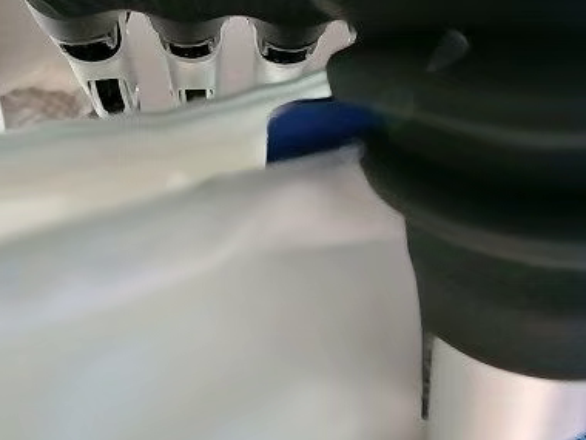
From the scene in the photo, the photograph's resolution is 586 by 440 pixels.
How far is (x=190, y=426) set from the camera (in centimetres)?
12.5

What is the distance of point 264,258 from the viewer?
14.4cm

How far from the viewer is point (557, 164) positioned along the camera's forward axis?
6.7 centimetres

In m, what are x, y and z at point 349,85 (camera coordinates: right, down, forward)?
(0.008, -0.020, 0.078)

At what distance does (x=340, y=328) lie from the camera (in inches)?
5.59

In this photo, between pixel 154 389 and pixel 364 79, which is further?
pixel 154 389

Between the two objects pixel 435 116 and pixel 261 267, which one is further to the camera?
pixel 261 267

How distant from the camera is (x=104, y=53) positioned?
130mm

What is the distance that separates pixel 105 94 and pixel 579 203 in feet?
0.426

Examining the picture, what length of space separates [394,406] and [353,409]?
1.1 centimetres

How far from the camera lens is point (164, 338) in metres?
0.134

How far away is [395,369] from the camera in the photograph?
0.139 meters

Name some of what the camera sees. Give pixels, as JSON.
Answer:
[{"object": "cloth", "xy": [33, 382]}]

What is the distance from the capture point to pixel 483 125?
2.55 inches

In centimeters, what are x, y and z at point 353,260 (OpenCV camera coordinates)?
(1.8, 1.2, 14.9)

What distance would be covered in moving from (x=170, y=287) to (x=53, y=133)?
2.27 inches

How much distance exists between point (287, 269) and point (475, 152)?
8.2 cm
